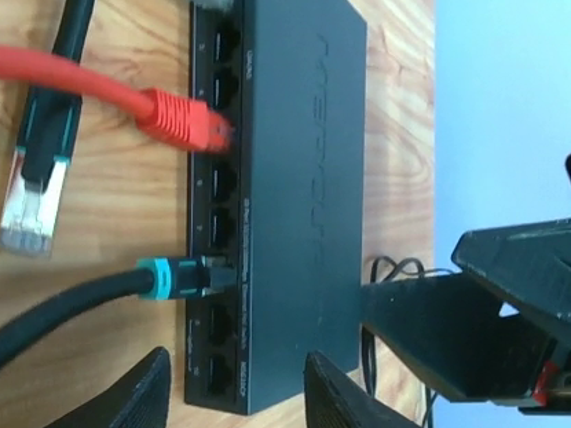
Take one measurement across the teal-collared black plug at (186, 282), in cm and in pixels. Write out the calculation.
Actual span: about 1.1 cm
Opposite edges: (186, 258), (187, 298)
Span in the image = sqrt((187 - 186)^2 + (298 - 258)^2) = 40 px
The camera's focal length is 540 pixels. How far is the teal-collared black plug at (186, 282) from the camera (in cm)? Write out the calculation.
Distance from the camera = focal length * actual span / span in the image = 540 * 1.1 / 40 = 14.8 cm
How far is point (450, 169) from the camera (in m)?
0.505
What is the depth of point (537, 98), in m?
0.460
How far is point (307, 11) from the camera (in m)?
0.189
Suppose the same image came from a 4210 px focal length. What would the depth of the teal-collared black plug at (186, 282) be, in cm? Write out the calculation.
Distance from the camera = focal length * actual span / span in the image = 4210 * 1.1 / 40 = 115.8 cm
